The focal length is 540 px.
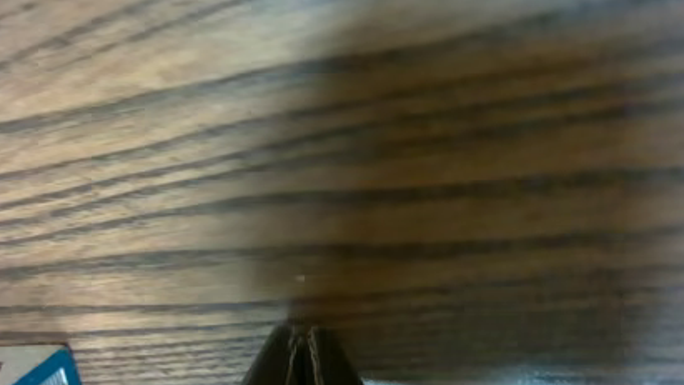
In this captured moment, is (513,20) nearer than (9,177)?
Yes

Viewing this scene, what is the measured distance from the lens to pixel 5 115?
0.342 feet

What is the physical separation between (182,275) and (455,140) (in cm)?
5.8

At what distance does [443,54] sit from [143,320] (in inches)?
3.08

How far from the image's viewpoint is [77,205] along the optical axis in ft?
0.35

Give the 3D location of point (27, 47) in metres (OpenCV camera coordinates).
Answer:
(-0.061, -0.028, 0.099)

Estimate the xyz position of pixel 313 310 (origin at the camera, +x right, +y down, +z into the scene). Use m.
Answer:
(-0.005, 0.021, 0.100)

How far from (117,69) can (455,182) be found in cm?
6.4

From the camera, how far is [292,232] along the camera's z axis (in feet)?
0.32

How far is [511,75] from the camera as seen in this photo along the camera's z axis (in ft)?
0.27

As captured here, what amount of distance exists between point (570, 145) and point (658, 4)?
2.2cm

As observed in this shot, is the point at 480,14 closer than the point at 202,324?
Yes

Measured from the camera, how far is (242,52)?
9.0cm

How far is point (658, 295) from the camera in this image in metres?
0.09

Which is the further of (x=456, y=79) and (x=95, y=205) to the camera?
(x=95, y=205)

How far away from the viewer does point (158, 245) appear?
0.10 meters

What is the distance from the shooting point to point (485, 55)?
8.2 cm

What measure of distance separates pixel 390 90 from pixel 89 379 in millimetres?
91

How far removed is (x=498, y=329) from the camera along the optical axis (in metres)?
0.09

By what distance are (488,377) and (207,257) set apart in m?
0.05

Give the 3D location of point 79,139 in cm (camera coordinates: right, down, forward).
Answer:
(-5.2, -1.0, 10.2)
